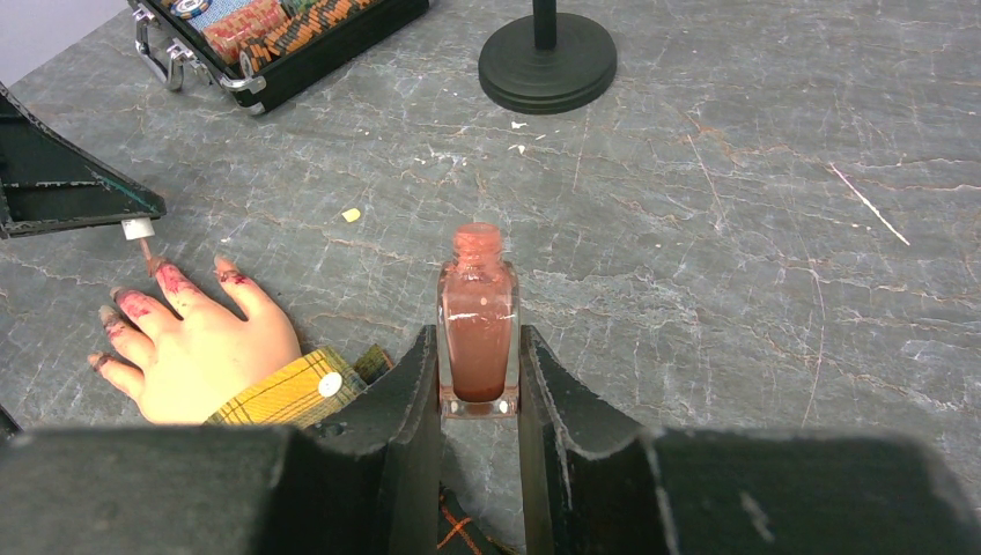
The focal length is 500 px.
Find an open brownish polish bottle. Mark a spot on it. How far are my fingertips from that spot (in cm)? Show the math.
Where the fingertips would meet: pixel (482, 335), depth ≈ 15.0 cm
Open brownish polish bottle: pixel (477, 335), depth ≈ 11.9 cm
Ahead = object depth - fingertip depth = 11.9 - 15.0 = -3.1 cm
Right of the fingertips ≈ -0.1 cm
Down from the fingertips ≈ -0.3 cm
Total distance = √(ahead² + right² + down²) = √((-3.1)² + (-0.1)² + (-0.3)²) = 3.1 cm
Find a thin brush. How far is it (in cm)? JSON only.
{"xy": [142, 242], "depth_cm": 34.5}
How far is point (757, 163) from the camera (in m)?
0.328
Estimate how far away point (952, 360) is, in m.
0.249
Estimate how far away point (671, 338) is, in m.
0.275
